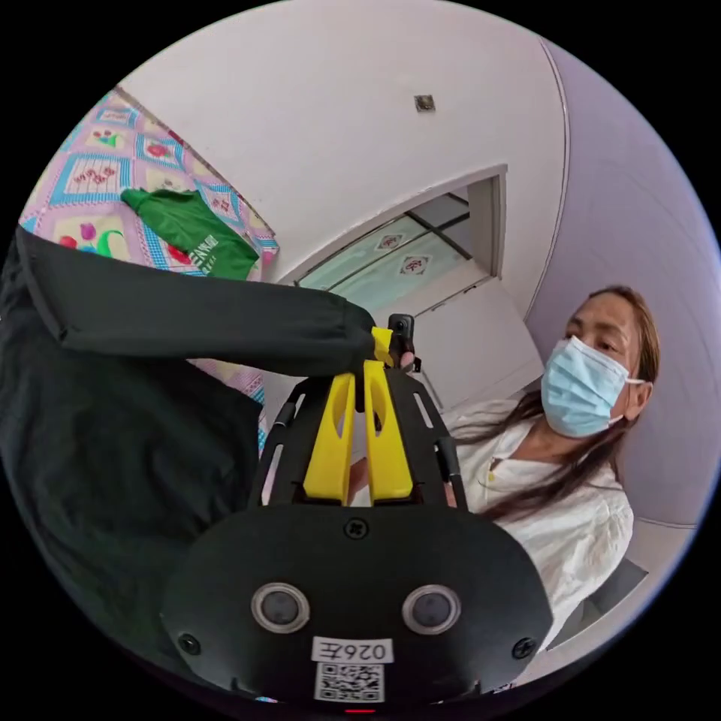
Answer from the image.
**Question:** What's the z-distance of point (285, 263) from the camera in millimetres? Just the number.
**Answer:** 873

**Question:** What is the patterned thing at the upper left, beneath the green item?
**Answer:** It's a colorful fabric cover or sheet with a pattern of squares.

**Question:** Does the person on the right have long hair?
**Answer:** Yes, long hair.

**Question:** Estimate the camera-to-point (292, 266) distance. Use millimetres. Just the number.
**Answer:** 893

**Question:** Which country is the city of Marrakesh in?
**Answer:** Marrakesh is in Morocco.

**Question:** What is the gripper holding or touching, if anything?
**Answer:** A piece of black fabric.

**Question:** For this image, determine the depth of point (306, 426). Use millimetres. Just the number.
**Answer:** 82

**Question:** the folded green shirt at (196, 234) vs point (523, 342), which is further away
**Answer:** point (523, 342)

